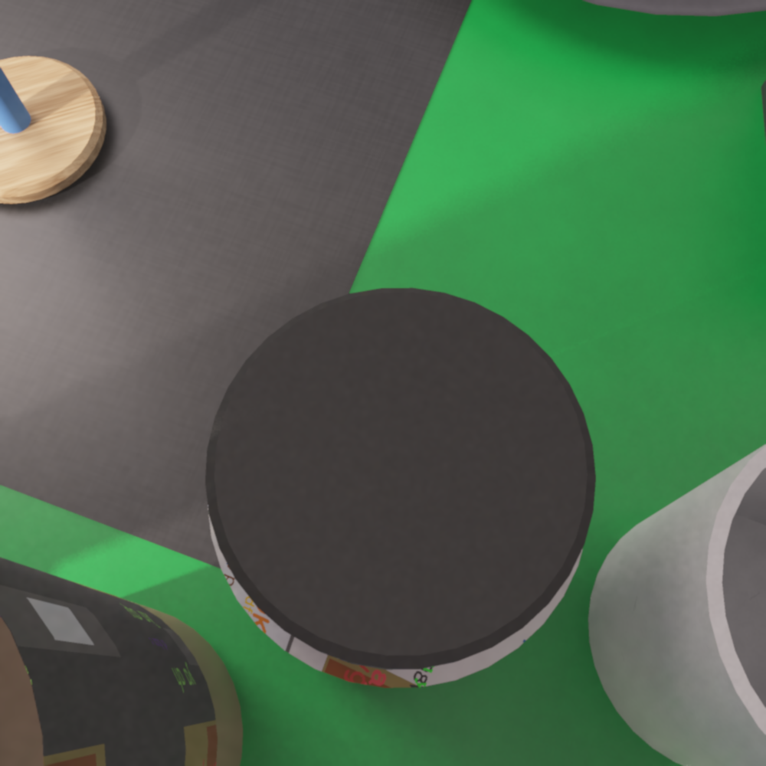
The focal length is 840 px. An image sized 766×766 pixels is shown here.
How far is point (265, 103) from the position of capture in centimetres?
31.1

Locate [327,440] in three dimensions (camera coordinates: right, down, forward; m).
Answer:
(-0.010, 0.010, 0.151)

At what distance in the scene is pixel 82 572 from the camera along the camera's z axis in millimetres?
254

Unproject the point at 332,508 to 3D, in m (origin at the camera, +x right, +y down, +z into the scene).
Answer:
(-0.009, 0.022, 0.147)

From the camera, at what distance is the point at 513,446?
0.494 ft

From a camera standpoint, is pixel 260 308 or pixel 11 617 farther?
pixel 260 308

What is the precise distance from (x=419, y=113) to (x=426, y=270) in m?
0.064

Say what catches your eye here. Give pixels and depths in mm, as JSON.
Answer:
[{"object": "jar", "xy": [399, 486], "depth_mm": 148}]

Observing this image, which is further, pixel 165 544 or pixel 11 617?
pixel 165 544

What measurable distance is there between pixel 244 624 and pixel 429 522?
0.405ft

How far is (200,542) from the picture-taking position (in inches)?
10.11

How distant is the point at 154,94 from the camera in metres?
0.312

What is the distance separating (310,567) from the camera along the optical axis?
143 mm

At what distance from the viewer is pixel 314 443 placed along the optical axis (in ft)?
0.494

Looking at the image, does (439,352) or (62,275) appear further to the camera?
(62,275)

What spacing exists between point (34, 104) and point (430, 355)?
21.8 cm

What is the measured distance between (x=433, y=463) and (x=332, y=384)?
2.4 cm

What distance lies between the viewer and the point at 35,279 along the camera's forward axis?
0.287 meters
